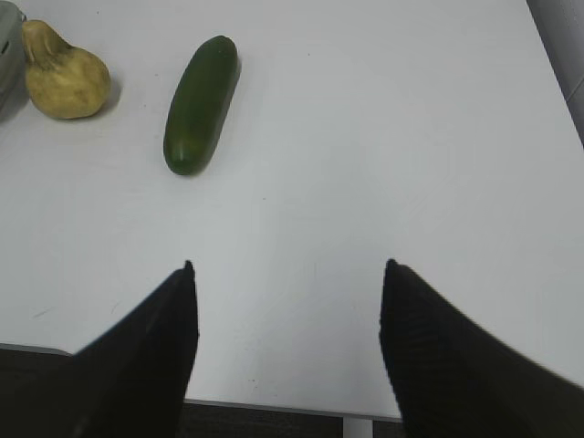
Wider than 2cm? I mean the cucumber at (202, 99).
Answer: Yes
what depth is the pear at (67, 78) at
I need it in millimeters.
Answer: 399
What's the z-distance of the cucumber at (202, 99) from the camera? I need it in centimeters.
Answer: 40.8
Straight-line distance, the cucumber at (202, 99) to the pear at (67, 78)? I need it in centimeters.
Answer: 11.8
